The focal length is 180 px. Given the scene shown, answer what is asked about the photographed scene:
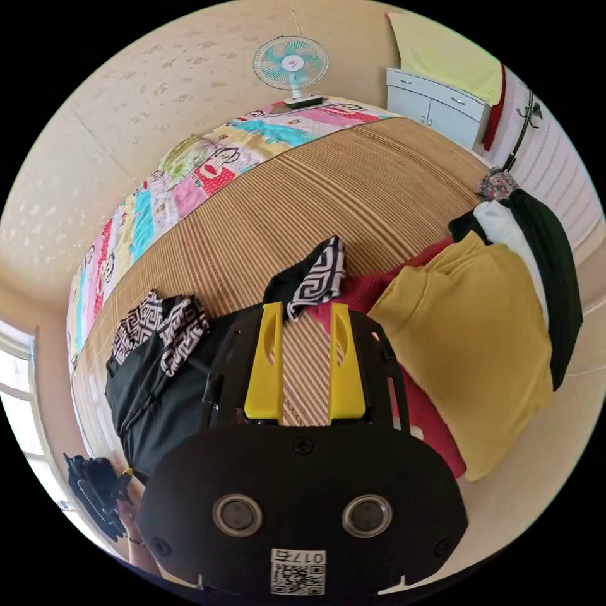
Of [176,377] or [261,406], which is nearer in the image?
[261,406]

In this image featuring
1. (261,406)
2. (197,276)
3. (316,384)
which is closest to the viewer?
(261,406)

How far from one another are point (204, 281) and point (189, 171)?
2.060 ft

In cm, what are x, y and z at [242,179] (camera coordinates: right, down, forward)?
(-17.7, -37.6, 41.6)

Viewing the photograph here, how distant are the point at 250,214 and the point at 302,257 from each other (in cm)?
17.9

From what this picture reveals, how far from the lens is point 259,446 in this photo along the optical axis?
4.4 cm

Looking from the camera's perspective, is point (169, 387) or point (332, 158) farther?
point (332, 158)

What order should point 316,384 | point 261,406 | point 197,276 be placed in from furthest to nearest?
point 197,276
point 316,384
point 261,406

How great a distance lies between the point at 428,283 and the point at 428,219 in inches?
10.12

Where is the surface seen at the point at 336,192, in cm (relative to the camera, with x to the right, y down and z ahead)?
(7.2, -26.2, 34.3)

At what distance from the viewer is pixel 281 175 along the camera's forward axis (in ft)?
1.28

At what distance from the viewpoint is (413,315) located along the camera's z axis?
5.96 inches

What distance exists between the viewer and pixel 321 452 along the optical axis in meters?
0.04

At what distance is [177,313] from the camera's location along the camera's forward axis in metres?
0.30

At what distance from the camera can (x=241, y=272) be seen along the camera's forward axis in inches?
12.76

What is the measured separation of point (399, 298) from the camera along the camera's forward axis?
0.16 meters

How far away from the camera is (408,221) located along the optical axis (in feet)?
0.98

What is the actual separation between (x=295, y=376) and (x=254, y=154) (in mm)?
673

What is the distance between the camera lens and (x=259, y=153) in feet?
1.47

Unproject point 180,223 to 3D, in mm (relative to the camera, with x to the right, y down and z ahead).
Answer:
(-363, -254, 415)

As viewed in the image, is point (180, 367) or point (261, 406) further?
point (180, 367)

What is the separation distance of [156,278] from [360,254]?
0.49 m

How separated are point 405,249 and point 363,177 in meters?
0.22
